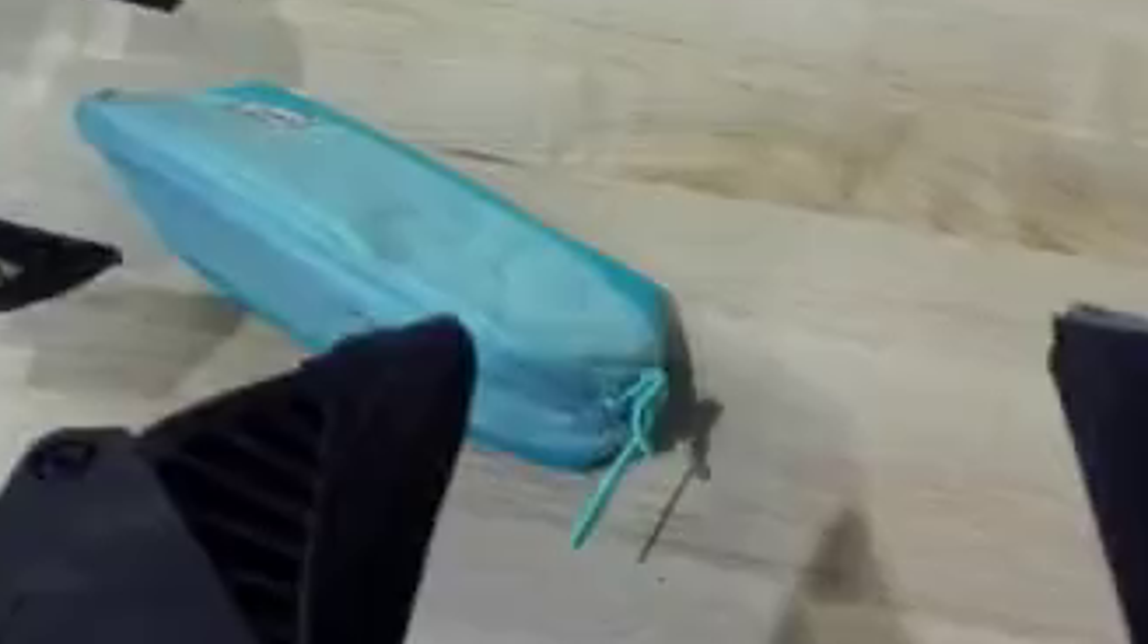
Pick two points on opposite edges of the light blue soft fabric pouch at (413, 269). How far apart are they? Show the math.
Actual size ≈ 21.2 cm
Edge pixels: (169, 95), (650, 439)
Size in the image = √((650 − 169)² + (439 − 95)²) = 591 px
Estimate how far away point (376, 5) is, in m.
0.546
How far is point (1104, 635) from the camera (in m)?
0.423
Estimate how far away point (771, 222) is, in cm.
48.7
